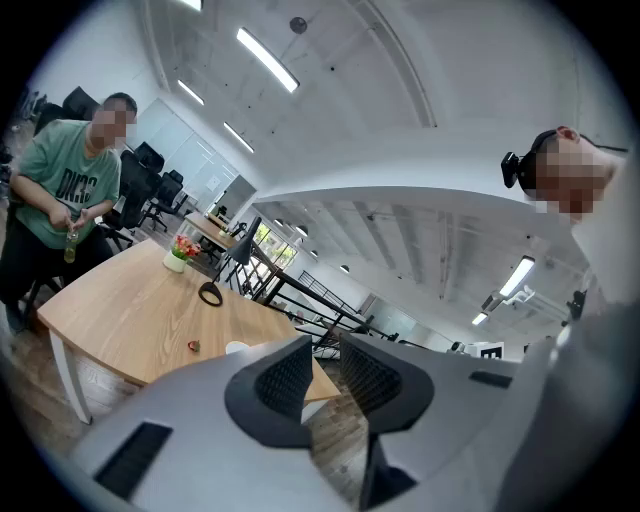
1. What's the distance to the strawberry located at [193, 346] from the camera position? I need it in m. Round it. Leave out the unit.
0.37
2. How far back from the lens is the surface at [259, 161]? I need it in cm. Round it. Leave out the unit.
449
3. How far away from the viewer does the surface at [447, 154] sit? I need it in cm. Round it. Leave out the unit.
97
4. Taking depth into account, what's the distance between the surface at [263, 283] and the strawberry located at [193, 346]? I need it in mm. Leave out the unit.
1190
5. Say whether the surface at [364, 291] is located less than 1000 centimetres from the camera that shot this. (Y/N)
Y
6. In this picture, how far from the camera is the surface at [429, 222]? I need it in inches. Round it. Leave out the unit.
106
